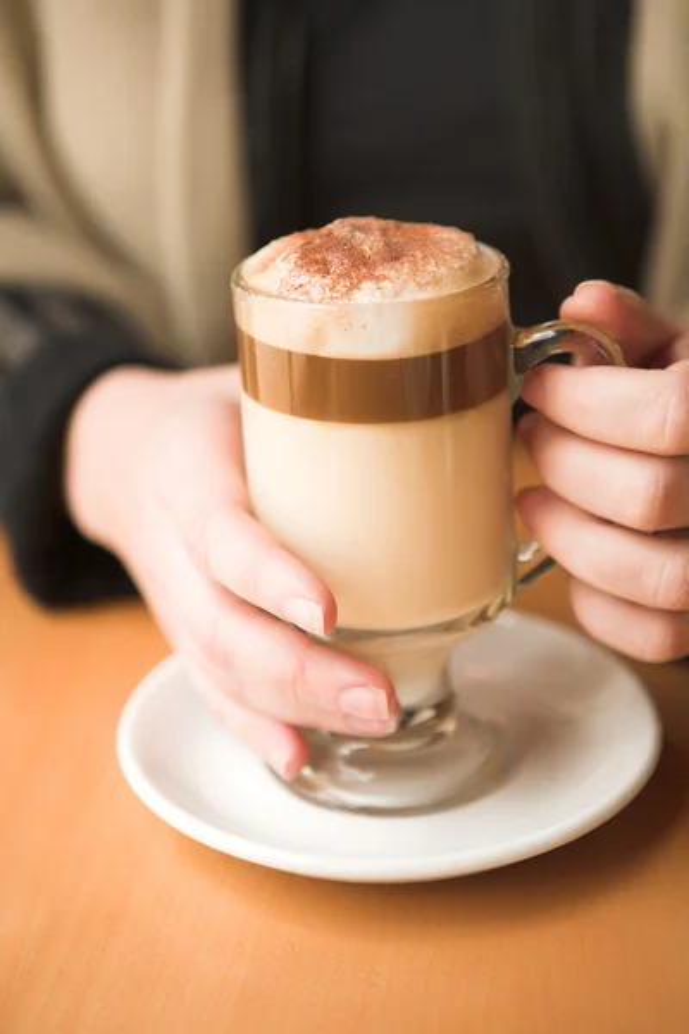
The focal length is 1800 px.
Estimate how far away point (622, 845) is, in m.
0.49
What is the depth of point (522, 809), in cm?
49.4
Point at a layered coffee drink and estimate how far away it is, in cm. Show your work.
Pixel: (393, 473)
Edges: (372, 219), (419, 803)
Apparent span = sqrt((419 - 372)^2 + (803 - 219)^2) = 586 px
True span ≈ 15.5 cm
Depth = focal length * true span / apparent span = 1800 * 15.5 / 586 = 47.6 cm
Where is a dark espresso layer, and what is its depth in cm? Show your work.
Pixel: (376, 381)
Edges: (245, 385), (507, 378)
Apparent span = sqrt((507 - 245)^2 + (385 - 378)^2) = 262 px
True span ≈ 6.8 cm
Depth = focal length * true span / apparent span = 1800 * 6.8 / 262 = 46.7 cm
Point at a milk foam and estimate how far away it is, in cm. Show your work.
Pixel: (369, 292)
Edges: (235, 295), (503, 285)
Apparent span = sqrt((503 - 235)^2 + (295 - 285)^2) = 268 px
True span ≈ 6.9 cm
Depth = focal length * true span / apparent span = 1800 * 6.9 / 268 = 46.3 cm
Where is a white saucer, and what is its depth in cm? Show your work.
Pixel: (510, 824)
Edges: (143, 798), (660, 736)
Apparent span = sqrt((660 - 143)^2 + (798 - 736)^2) = 521 px
True span ≈ 14.7 cm
Depth = focal length * true span / apparent span = 1800 * 14.7 / 521 = 50.8 cm
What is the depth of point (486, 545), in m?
0.50
